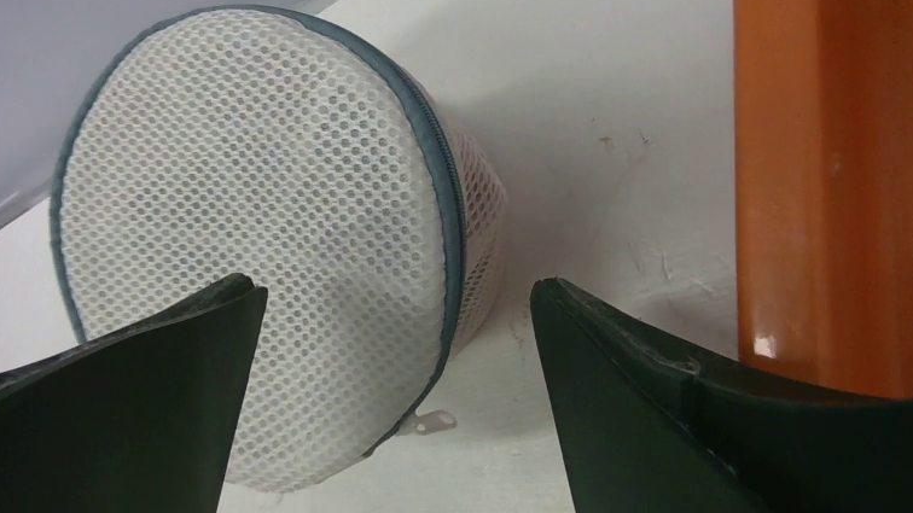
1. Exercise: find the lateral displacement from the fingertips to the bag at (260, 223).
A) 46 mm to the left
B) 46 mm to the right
A
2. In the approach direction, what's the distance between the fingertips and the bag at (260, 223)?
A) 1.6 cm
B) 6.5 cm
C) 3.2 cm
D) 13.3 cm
C
